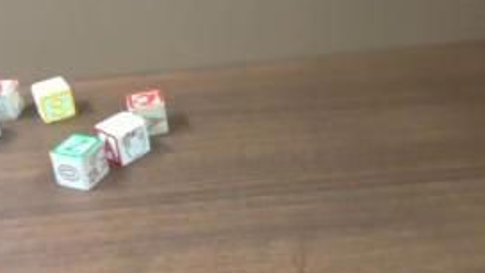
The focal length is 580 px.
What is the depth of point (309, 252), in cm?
36.3
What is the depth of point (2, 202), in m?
0.429
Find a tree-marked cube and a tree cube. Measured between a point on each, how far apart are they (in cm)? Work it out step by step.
Tree-marked cube: at (79, 154), depth ≈ 42.8 cm
Tree cube: at (122, 129), depth ≈ 45.9 cm
Difference in the image plane ≈ 2.9 cm
Depth difference = 45.9 − 42.8 = 3.1 cm
Distance = √(difference in the image plane² + depth difference²) = √(2.9² + 3.1²) = 4.2 cm
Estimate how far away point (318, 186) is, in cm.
42.5
